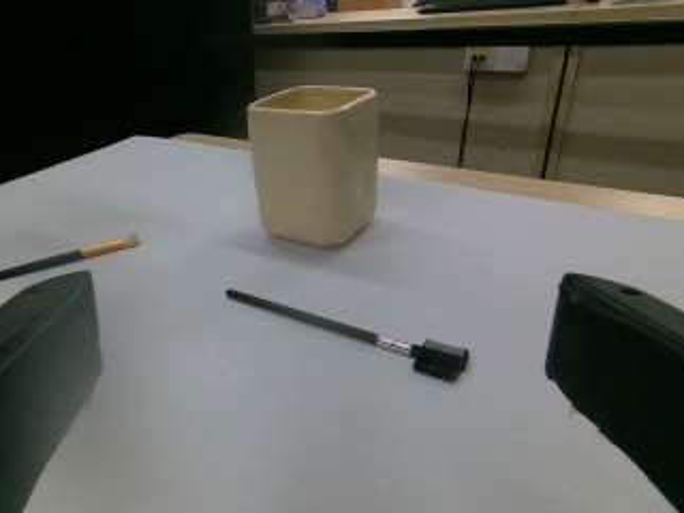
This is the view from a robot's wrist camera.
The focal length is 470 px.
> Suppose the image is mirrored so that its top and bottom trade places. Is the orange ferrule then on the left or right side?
Left.
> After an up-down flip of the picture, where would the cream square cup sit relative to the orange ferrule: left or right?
Right.
